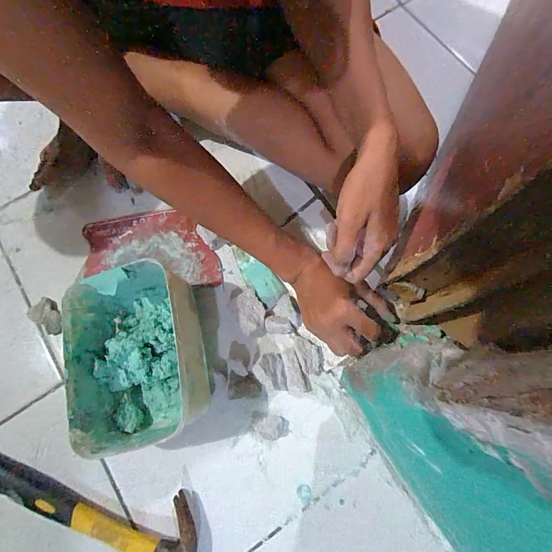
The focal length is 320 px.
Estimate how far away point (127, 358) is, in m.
0.358
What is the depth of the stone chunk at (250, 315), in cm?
43.3
